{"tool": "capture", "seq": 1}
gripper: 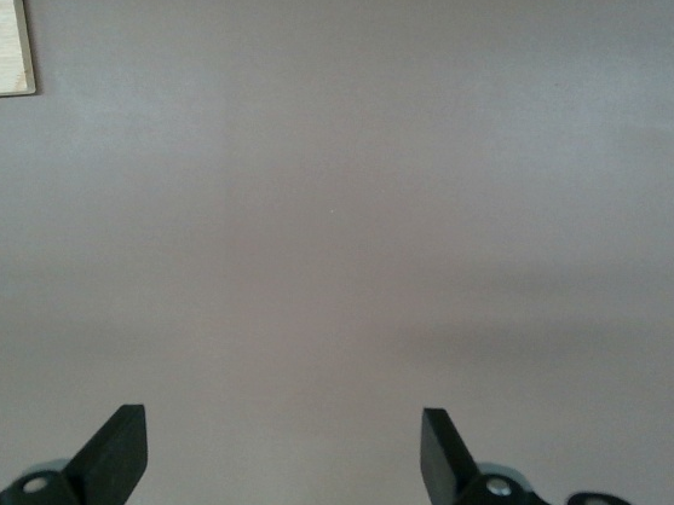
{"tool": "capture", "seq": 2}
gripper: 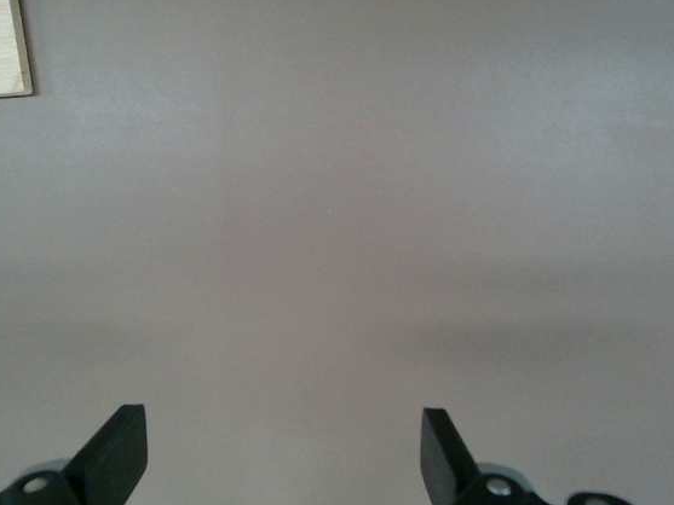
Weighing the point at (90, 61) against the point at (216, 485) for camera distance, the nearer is the point at (90, 61).
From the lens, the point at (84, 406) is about 60.3 cm away.
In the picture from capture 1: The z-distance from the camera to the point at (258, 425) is 61.3 cm.
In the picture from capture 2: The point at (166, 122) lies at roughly 54.0 cm from the camera.
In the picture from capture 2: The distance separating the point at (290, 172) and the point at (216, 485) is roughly 43.1 cm.
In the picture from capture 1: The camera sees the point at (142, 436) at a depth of 14.9 cm.
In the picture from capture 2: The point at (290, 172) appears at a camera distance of 55.4 cm.
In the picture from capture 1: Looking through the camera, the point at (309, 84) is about 53.7 cm away.
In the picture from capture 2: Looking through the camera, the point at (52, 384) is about 59.6 cm away.
